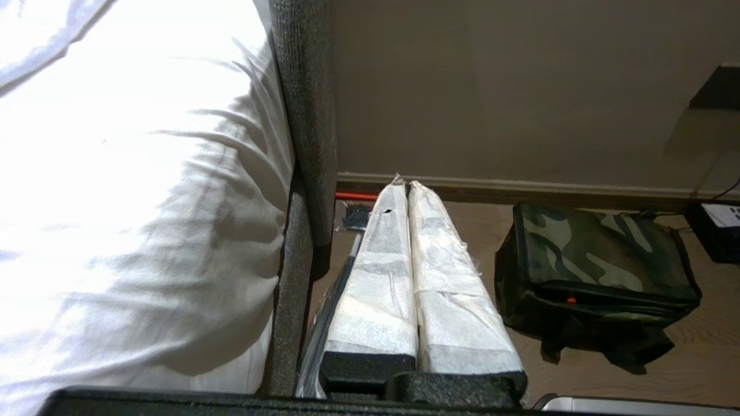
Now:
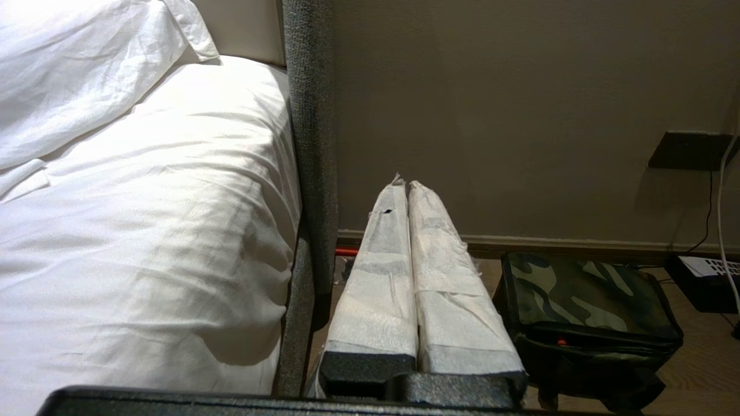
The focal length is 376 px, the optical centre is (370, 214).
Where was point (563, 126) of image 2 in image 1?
[598, 59]
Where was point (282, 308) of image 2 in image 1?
[273, 280]
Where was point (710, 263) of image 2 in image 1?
[734, 212]
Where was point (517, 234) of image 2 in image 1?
[530, 179]
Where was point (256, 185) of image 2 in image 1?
[231, 151]
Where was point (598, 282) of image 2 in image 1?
[616, 237]
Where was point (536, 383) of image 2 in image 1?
[540, 336]
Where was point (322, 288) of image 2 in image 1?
[321, 240]
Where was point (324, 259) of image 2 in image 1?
[322, 212]
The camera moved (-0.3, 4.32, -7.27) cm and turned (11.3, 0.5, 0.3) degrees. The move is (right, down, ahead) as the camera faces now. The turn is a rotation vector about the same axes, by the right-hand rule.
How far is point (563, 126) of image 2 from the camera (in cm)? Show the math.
Match in image 1: (598, 59)
Lens distortion: small
Corrected for the turn = (598, 59) rotated by (-11.3, -0.5, -0.3) degrees = (580, 140)
Shift in x = 580 − 563 = 17 px
Pixels from centre = 580 − 370 = 210 px
Depth = (focal length × move right − pixels from centre × move ahead) ÷ shift = (376 × (-0.3) − 210 × (-7.27)) ÷ 17 = (-112.8 − (-1526.7)) ÷ 17 = 1413.9 ÷ 17 = 83.2 cm
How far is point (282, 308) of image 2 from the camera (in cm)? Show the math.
Match in image 1: (273, 280)
Lens distortion: small
Corrected for the turn = (273, 280) rotated by (-11.3, -0.5, -0.3) degrees = (264, 361)
Shift in y = 361 − 308 = 53 px
Pixels from centre = 361 − 214 = 147 px
Depth = (focal length × move down − pixels from centre × move ahead) ÷ shift = (376 × 4.32 − 147 × (-7.27)) ÷ 53 = (1624.32 − (-1068.69)) ÷ 53 = 2693.01 ÷ 53 = 50.8 cm
